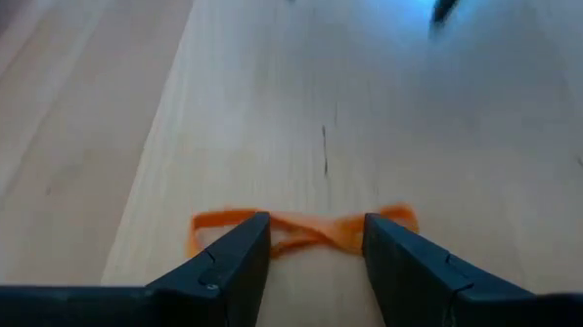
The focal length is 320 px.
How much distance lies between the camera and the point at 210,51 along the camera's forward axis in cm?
14.4

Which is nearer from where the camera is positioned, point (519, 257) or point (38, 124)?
point (519, 257)

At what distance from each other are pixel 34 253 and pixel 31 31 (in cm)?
11.2

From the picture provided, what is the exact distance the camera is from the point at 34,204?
107 millimetres

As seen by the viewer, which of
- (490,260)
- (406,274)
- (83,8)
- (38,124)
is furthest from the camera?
(83,8)

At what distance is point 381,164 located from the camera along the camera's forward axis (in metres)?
0.116

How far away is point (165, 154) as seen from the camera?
4.63 inches

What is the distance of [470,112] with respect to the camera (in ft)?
0.419

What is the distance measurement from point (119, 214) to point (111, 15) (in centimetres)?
10.7

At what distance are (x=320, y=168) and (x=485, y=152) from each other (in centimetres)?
6.3

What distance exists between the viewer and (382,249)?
0.088 meters

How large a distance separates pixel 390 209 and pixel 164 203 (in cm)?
7.8

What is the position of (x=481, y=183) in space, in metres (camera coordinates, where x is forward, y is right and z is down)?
(0.113, 0.068, 0.007)

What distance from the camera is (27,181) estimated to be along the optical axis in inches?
4.39

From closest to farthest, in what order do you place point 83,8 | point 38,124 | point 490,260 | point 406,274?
point 406,274
point 490,260
point 38,124
point 83,8

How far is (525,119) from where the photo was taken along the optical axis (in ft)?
0.413

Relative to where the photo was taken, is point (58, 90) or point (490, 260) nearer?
point (490, 260)

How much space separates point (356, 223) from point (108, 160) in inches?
3.65

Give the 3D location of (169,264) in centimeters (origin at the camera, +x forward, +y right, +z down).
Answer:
(9.9, -3.8, 3.2)

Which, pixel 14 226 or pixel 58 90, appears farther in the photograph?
pixel 58 90

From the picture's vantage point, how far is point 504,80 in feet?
0.447

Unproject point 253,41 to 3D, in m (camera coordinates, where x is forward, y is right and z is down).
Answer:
(0.147, -0.017, -0.056)

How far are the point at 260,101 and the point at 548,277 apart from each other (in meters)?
0.115
